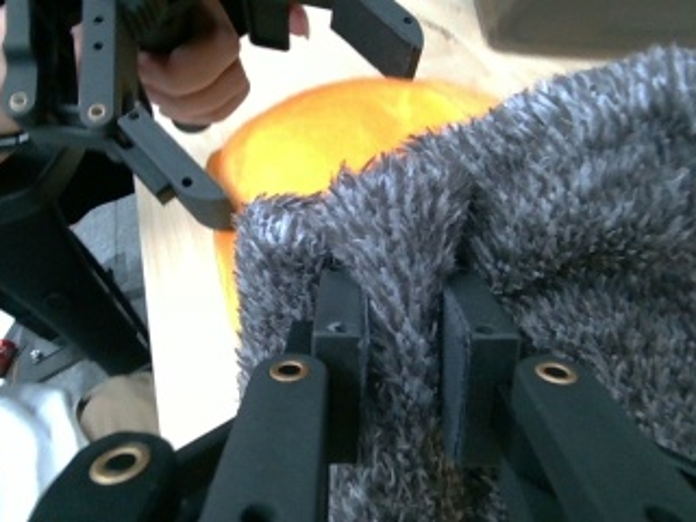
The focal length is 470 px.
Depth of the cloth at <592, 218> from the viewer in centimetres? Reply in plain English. The range from the camera to the cloth at <592, 218> is 8.3 cm.
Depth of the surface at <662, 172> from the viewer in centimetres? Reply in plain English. The range from the camera to the surface at <662, 172> is 8.2 cm.
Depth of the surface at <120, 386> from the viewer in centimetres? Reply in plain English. The range from the camera to the surface at <120, 386> is 35.1 cm.
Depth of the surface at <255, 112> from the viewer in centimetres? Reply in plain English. The range from the camera to the surface at <255, 112> is 37.5 cm.
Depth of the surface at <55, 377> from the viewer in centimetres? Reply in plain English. The range from the camera to the surface at <55, 377> is 126.1 cm.
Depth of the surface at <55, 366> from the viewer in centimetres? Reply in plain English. The range from the camera to the surface at <55, 366> is 127.1 cm.
